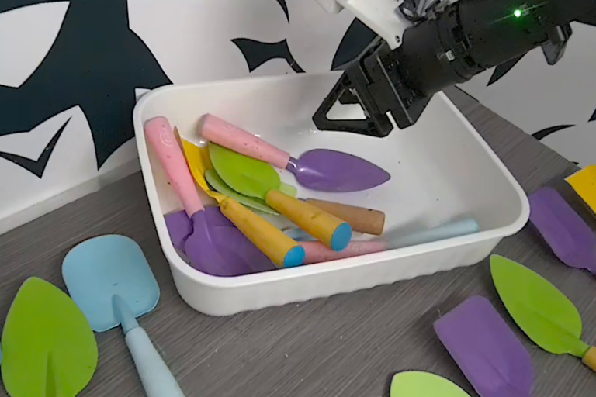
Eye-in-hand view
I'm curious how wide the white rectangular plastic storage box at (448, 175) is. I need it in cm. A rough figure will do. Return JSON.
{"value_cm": 35}
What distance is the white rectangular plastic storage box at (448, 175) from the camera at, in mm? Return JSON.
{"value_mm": 580}
